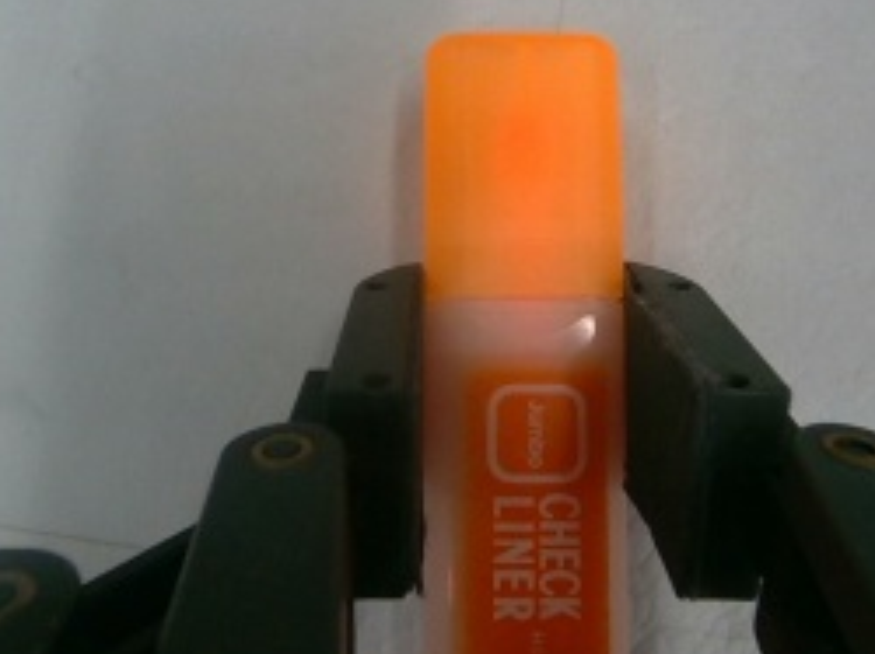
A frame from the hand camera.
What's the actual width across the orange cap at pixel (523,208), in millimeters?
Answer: The orange cap at pixel (523,208): about 22mm.
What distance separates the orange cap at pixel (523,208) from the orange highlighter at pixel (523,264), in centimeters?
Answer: They're about 0.6cm apart.
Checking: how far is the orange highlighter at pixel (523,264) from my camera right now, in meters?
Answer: That's 0.084m.
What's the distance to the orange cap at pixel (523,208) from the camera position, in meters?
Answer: Around 0.085m.
